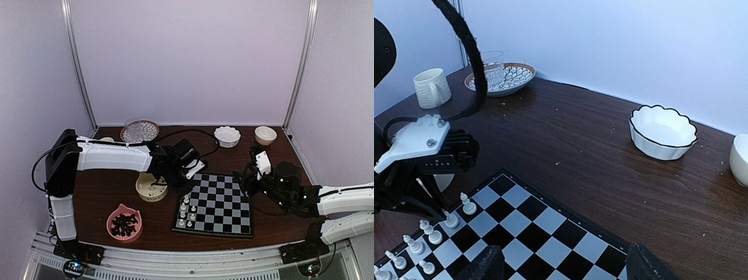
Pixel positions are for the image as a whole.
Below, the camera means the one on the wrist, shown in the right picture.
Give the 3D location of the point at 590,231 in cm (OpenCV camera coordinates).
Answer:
(3.7, 11.5, 26.3)

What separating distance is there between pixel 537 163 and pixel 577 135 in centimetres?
10.9

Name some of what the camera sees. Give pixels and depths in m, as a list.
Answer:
- mug (432, 88): 0.494 m

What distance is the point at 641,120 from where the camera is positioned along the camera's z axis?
0.440 metres

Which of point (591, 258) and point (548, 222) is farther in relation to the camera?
point (548, 222)

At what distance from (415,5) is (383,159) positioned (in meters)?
0.717

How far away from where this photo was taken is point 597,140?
0.429 meters

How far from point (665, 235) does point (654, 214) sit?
0.037m

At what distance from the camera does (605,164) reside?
0.379 meters

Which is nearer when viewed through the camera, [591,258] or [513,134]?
[591,258]

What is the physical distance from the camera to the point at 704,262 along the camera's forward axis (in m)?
0.224

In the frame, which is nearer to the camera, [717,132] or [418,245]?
[418,245]

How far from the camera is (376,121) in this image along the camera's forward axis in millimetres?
506

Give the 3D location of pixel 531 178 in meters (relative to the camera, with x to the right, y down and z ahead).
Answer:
(-0.048, 0.062, 0.355)

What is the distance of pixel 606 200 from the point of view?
0.319 metres

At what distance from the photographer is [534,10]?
1.896 feet

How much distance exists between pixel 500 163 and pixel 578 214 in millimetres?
165

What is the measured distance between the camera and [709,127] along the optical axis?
47.0 centimetres
